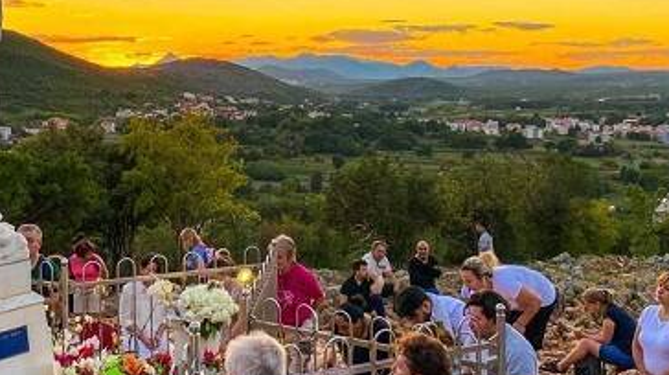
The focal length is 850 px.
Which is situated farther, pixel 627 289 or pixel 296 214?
pixel 296 214

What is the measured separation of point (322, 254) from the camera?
100ft

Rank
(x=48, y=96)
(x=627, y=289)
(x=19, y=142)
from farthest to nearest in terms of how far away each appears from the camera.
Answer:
1. (x=48, y=96)
2. (x=19, y=142)
3. (x=627, y=289)

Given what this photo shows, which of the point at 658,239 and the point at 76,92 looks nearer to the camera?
the point at 658,239

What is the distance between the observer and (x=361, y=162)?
3590cm

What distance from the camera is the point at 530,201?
36146 millimetres

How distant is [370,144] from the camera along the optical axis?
58483 mm

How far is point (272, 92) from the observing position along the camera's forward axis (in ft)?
238

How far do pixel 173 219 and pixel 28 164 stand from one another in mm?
6232

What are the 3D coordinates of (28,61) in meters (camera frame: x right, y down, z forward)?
(-16.98, -6.97, 46.06)

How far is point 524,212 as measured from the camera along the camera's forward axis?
36226 millimetres

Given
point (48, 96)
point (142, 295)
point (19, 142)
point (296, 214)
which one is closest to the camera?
point (142, 295)

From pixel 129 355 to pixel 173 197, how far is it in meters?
23.2

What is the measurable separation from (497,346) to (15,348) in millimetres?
3081

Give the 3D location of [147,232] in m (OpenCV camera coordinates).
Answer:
(-6.32, 1.52, 28.53)

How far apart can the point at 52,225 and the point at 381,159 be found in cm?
1542

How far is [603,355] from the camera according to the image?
8.74m

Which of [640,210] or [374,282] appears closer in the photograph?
[374,282]

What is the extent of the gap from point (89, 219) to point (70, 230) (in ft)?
4.71

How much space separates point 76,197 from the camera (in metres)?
25.3

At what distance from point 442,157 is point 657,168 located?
1351cm

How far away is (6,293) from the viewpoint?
218 inches

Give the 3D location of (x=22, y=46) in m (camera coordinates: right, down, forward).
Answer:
(-17.82, -8.03, 47.44)
